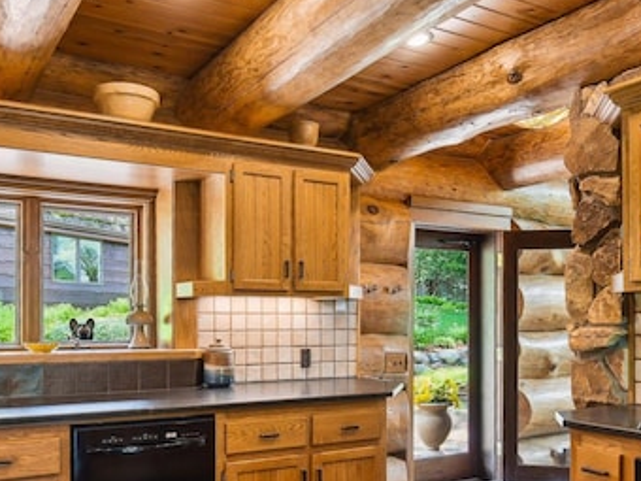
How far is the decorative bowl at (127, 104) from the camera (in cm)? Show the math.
Endpoints: (94, 94), (159, 106)
True span ≈ 32.1 cm
Span in pixels = √((159 - 94)² + (106 - 94)²) = 66 px
Focal length ≈ 650 px
Depth = focal length · true span / span in pixels = 650 · 32.1 / 66 = 316.1 cm
